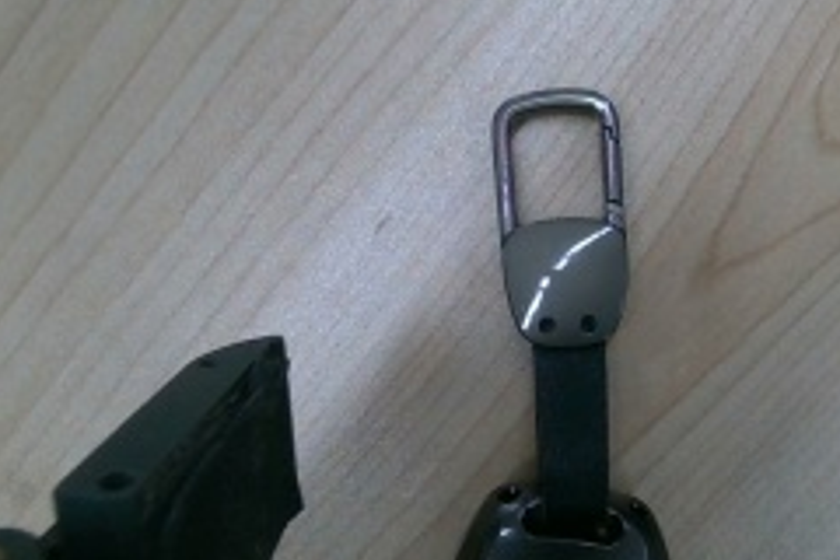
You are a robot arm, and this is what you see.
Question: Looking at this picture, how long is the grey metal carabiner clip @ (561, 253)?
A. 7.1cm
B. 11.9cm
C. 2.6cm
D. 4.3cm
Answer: D. 4.3cm

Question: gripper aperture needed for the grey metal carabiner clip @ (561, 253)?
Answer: 2.0cm.

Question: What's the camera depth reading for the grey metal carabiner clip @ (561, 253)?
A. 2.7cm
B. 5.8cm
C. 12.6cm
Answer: C. 12.6cm

